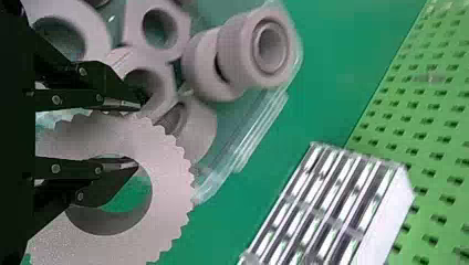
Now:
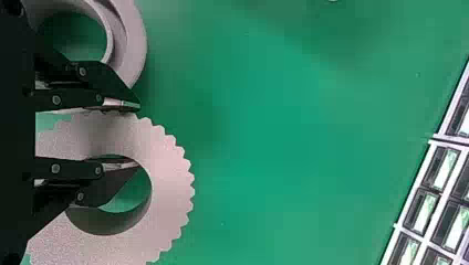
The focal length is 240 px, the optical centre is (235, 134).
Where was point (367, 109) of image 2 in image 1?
[186, 234]
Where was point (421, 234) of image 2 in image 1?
out of view
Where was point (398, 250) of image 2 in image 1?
out of view
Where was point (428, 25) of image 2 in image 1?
[246, 179]
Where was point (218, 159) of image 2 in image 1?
out of view
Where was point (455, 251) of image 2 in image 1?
out of view
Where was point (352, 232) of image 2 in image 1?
out of view
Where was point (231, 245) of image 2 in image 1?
out of view
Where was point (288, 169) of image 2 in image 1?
out of view
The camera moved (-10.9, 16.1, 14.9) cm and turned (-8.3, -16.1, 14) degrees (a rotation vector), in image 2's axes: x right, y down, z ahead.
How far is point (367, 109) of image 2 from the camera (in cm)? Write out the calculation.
Match in image 1: (186, 234)
Lens distortion: small
Without the rotation = (186, 234) rotated by (8.3, 16.1, -14) degrees = (274, 195)
Disparity in x = 274 - 367 = -93 px
Pixels from centre = 274 - 235 = 39 px
Depth = (focal length * move right - pixels from centre * move ahead) / disparity = (240 * (-10.9) - 39 * 14.9) / (-93) = (-2616 - 581.1) / (-93) = -3197.1 / (-93) = 34.4 cm
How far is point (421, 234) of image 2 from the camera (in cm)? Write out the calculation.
Match in image 1: out of view, so can't triangulate
Estimated depth ~ 37.8 cm
